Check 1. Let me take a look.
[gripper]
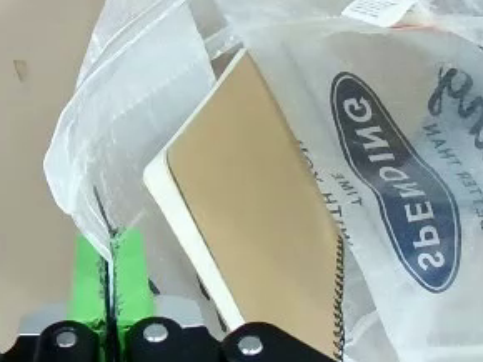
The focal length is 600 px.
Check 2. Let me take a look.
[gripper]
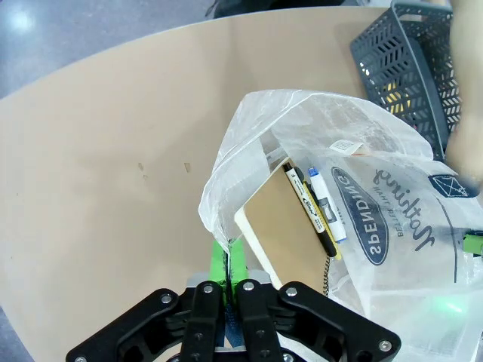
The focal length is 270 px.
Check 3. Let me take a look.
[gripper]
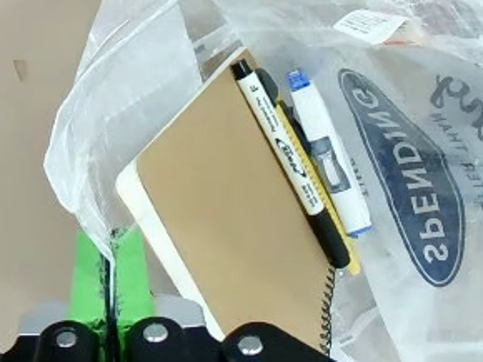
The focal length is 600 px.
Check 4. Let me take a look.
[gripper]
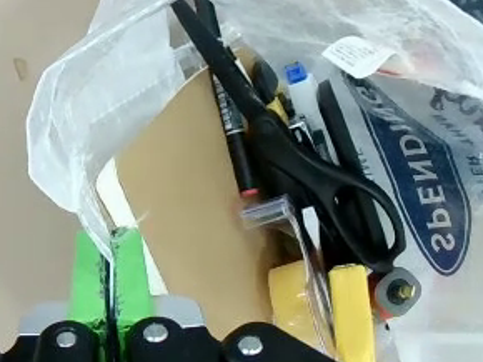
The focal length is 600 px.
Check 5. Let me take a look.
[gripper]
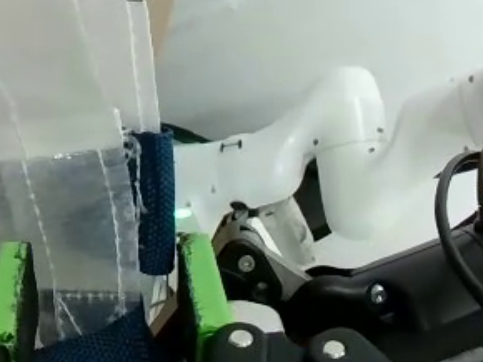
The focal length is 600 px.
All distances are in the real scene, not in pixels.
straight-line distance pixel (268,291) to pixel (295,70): 166 cm
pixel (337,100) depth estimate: 84 cm
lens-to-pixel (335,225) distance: 88 cm
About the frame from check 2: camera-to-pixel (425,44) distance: 39 cm
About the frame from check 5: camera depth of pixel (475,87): 76 cm
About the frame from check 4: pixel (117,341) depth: 12 cm
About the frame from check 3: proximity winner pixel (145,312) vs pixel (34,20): pixel (145,312)
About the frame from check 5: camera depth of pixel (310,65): 178 cm
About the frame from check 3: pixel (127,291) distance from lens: 13 cm
